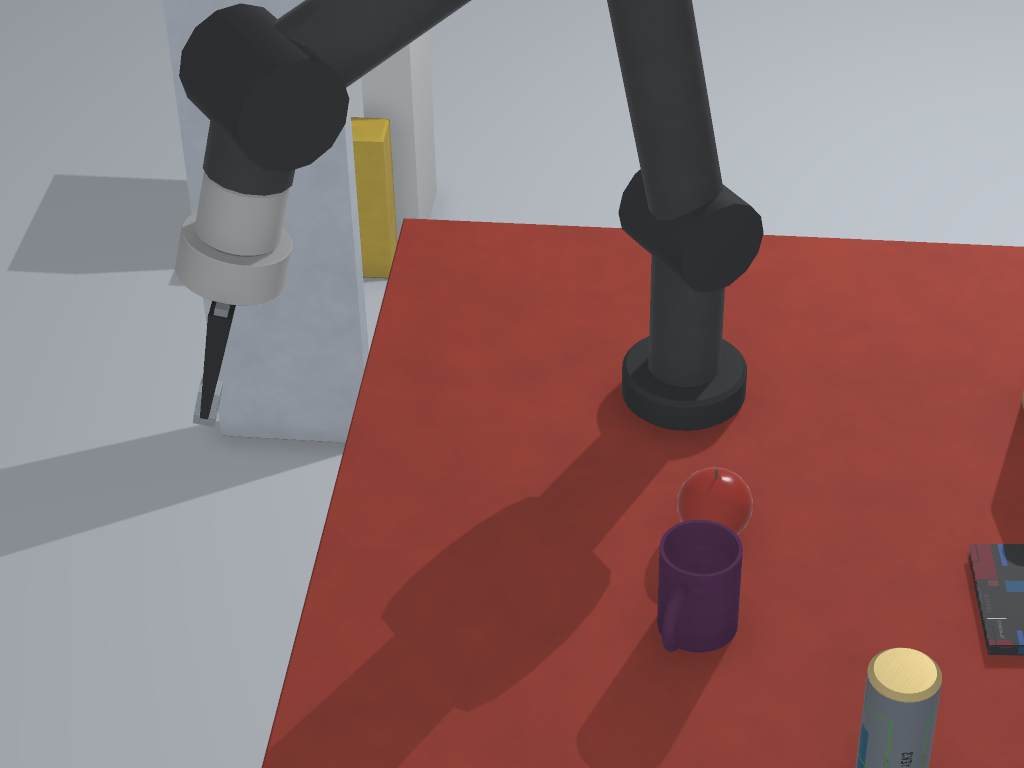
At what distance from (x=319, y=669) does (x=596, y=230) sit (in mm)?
662

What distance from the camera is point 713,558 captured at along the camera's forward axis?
175.7cm

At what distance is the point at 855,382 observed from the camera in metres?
2.008

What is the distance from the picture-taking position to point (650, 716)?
1687 millimetres

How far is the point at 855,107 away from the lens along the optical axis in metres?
3.563

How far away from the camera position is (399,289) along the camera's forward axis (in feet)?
7.009

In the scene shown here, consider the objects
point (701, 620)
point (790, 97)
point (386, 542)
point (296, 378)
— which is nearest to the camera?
point (701, 620)

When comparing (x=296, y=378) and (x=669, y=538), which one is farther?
(x=296, y=378)

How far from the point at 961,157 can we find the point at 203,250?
2.107 m

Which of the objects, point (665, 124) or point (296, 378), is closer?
point (665, 124)

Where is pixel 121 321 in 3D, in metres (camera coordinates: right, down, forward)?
(-0.572, -0.091, 3.139)

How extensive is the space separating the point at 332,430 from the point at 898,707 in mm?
1477

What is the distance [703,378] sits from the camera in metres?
1.950

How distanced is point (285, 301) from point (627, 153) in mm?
887

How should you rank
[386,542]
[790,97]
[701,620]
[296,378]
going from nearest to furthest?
[701,620]
[386,542]
[296,378]
[790,97]

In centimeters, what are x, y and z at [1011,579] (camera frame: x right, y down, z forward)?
(41.6, 16.3, 178.4)

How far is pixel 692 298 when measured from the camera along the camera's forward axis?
1889 millimetres

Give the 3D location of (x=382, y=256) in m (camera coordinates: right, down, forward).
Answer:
(-0.192, -0.189, 3.181)

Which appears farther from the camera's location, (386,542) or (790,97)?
(790,97)

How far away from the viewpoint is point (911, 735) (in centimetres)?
154.3

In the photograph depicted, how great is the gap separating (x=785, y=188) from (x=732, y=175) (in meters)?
0.089

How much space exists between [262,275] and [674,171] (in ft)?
1.301

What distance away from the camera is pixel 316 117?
1.515 m
